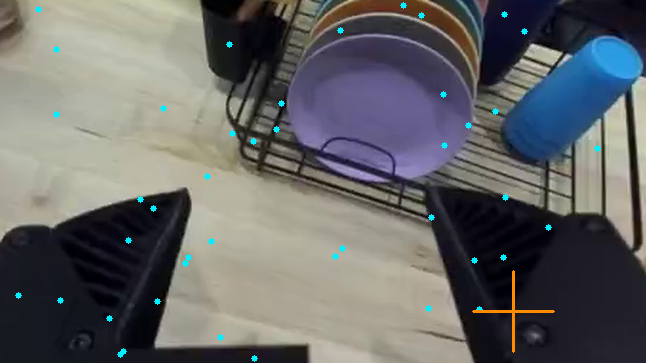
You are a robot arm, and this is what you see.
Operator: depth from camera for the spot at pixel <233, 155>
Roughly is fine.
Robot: 547 mm
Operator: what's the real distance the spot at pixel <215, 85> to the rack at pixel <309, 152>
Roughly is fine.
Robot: 148 mm
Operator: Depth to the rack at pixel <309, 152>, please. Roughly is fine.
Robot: 520 mm
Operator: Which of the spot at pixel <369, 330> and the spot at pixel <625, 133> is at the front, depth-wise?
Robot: The spot at pixel <369, 330>
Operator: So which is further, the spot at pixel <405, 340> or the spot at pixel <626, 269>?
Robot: The spot at pixel <405, 340>
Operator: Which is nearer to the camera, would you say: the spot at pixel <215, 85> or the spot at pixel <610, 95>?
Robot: The spot at pixel <610, 95>
